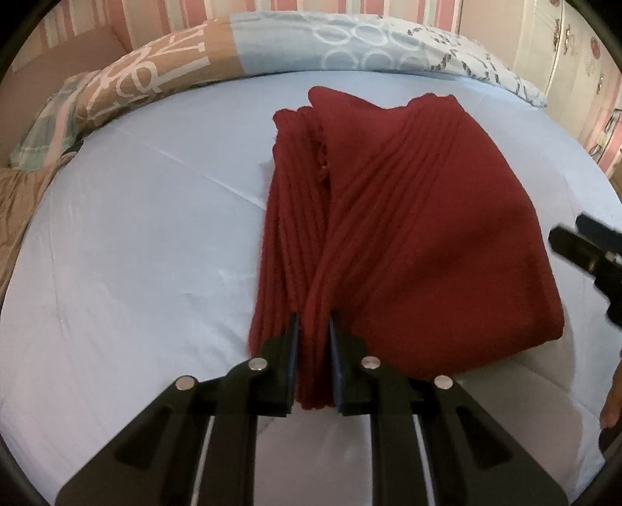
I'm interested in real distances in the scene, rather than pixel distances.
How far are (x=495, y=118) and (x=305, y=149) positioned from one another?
51.7 cm

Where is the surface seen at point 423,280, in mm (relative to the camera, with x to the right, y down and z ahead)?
(63, 14, 123)

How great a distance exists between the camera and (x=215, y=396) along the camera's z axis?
66 millimetres

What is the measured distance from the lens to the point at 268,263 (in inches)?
5.64

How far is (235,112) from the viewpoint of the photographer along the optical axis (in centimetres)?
33.3

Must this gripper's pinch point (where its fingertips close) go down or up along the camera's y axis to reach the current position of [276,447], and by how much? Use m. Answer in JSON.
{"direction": "down", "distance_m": 0.077}

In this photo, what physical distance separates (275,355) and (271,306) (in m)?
0.05

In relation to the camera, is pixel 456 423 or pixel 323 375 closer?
pixel 456 423

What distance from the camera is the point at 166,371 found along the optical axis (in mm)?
129

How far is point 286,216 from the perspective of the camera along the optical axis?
143 mm

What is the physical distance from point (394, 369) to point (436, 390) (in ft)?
0.06

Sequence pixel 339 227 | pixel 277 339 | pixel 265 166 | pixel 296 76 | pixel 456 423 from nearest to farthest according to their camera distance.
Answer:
pixel 456 423 → pixel 277 339 → pixel 339 227 → pixel 265 166 → pixel 296 76

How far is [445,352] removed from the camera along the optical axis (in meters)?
0.11

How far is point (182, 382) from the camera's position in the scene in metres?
0.06

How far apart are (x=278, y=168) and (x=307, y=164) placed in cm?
2.1

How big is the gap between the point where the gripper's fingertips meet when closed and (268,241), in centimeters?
5.3

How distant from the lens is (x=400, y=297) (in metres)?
0.12

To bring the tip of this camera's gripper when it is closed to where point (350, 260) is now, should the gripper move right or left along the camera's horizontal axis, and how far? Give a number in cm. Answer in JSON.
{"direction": "right", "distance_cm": 2.0}

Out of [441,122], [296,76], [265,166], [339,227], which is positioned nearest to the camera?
[339,227]

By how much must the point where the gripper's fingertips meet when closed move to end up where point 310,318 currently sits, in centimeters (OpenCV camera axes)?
(0.0, -0.4, -1.6)

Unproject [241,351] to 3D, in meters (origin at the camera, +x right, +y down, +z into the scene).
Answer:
(-0.044, 0.061, 0.140)

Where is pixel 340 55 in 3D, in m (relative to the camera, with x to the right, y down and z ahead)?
(0.071, -0.481, 0.426)

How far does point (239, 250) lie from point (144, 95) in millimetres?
642

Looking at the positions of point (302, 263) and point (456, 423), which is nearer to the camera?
point (456, 423)

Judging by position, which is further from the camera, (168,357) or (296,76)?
(296,76)

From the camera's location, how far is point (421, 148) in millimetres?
143

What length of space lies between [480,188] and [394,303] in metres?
0.10
